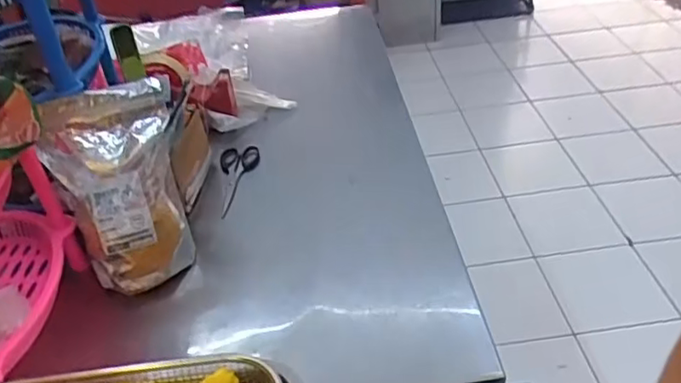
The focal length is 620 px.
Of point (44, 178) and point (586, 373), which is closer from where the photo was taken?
point (44, 178)

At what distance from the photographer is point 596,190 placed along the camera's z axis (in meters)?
2.068

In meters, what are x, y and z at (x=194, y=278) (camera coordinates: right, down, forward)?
(-0.183, 0.109, 0.776)

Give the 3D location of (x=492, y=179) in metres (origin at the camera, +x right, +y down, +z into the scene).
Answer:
(0.524, -0.043, 2.137)

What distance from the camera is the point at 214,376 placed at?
541 mm

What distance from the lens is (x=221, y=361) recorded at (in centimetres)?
55.4

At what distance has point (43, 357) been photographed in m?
0.867

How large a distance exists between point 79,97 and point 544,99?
2198 mm

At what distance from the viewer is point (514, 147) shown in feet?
7.457

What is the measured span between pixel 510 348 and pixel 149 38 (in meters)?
1.161

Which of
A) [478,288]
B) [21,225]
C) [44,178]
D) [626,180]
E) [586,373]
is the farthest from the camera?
[626,180]

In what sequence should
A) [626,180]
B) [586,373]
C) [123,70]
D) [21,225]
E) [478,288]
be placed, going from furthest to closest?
[626,180] > [478,288] > [586,373] > [123,70] > [21,225]

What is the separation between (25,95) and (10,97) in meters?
0.023

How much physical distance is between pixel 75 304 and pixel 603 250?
156.2 centimetres

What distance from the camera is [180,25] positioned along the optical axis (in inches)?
48.76

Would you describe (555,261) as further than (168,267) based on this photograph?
Yes

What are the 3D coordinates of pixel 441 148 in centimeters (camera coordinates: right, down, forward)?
(36.4, -15.5, 224.0)

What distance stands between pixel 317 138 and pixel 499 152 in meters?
1.262

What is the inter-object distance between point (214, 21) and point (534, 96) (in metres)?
1.693

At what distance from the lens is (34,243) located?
29.89 inches

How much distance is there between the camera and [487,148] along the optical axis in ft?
7.335

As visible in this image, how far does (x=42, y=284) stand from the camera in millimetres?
707

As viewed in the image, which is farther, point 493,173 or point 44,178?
point 493,173
